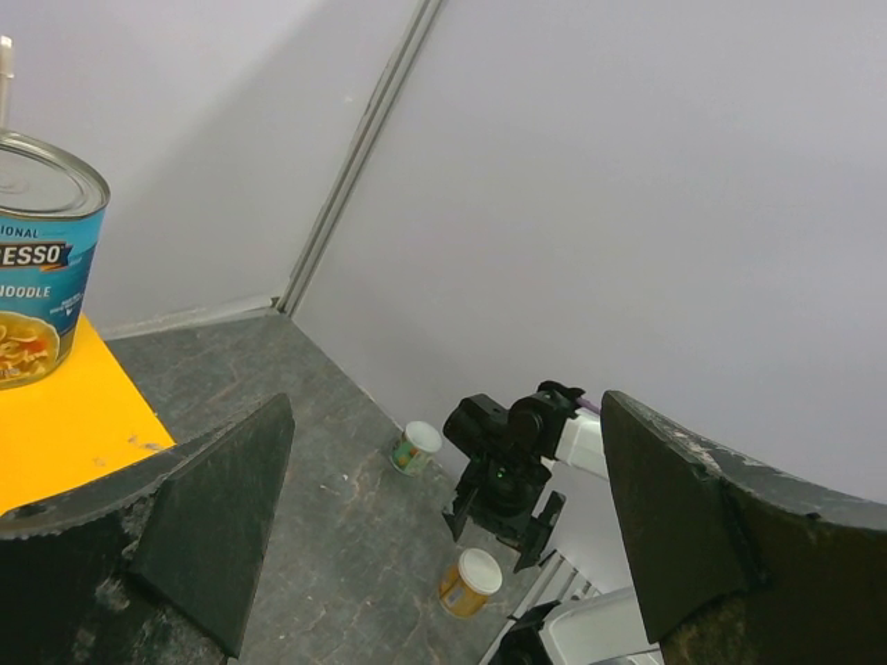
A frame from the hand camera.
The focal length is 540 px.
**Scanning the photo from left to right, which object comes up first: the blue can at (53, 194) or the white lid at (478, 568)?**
The blue can

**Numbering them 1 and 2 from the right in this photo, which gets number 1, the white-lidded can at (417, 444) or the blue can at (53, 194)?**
The white-lidded can

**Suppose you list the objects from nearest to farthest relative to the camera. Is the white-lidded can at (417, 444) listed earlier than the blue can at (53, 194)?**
No

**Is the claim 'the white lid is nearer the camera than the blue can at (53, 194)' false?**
Yes

